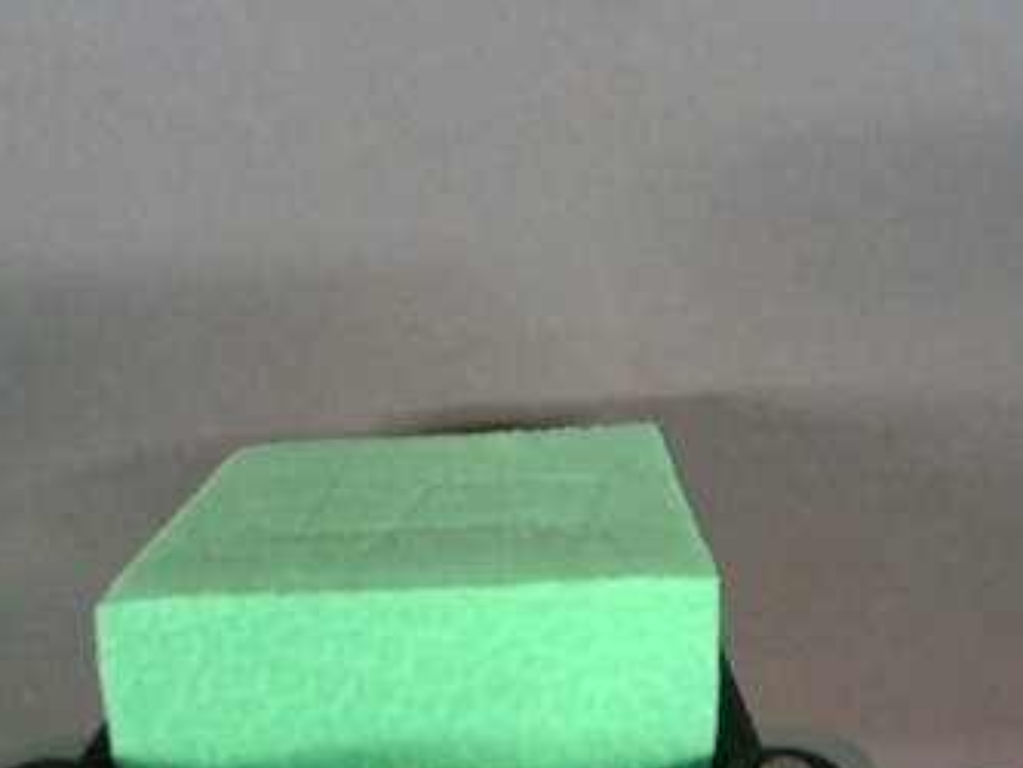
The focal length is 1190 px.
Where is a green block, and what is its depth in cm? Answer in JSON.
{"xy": [410, 671], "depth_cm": 11.1}
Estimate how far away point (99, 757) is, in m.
0.122
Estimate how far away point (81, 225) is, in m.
0.203
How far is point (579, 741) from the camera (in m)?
0.112
